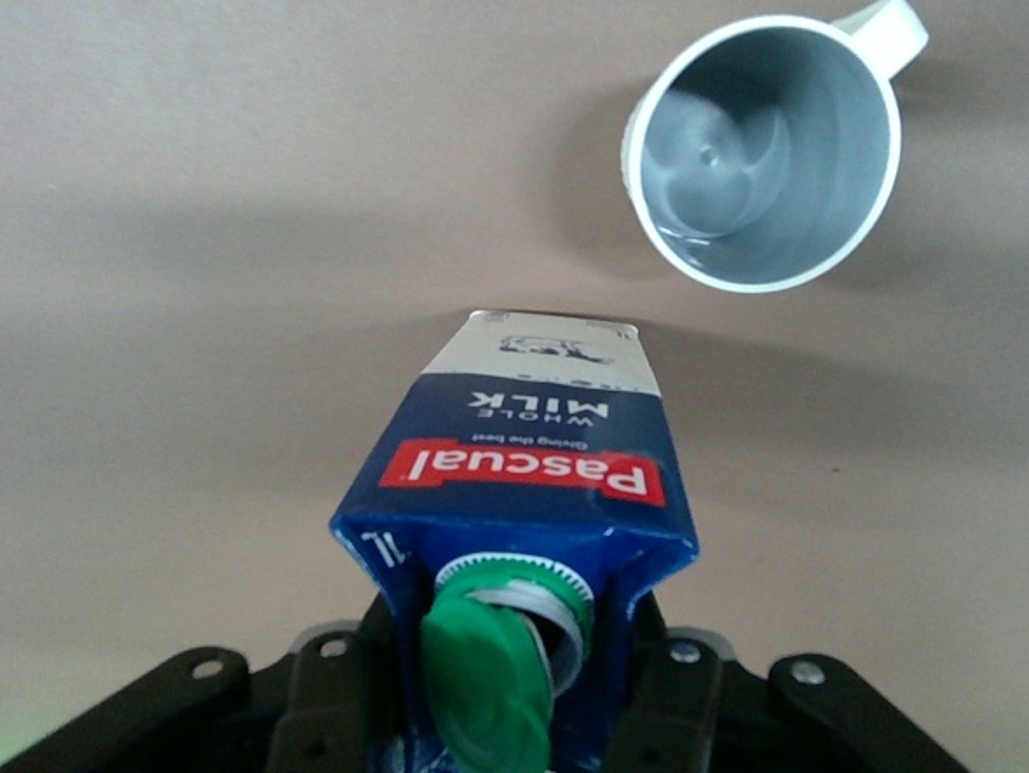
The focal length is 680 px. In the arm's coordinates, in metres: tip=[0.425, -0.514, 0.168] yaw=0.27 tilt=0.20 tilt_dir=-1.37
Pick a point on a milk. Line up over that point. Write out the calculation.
Milk: pixel (522, 461)
Spot straight below the gripper: (547, 390)
Gap right in the image ≈ 0.004 m
Gap up in the image ≈ 0.047 m (measured parallel to the ground, though from here the point appears below the landing spot)
Image right, in the arm's axes = (cos(yaw), sin(yaw)) = (cos(0.27), sin(0.27)) = (0.964, 0.267)
Image up, in the arm's axes = (-sin(yaw), cos(yaw)) = (-0.267, 0.964)
Move = gap right · image right + gap up · image up = 0.004 · (0.964, 0.267) + 0.047 · (-0.267, 0.964) = (-0.009, 0.046) m
New position = tip + move = (0.425, -0.514) + (-0.009, 0.046) = (0.416, -0.468) m
Distance to move = √((-0.009)² + 0.046²) = 0.047 m
Lined up before moving (within 0.02 m)? 0.047 ≥ 0.02, so no
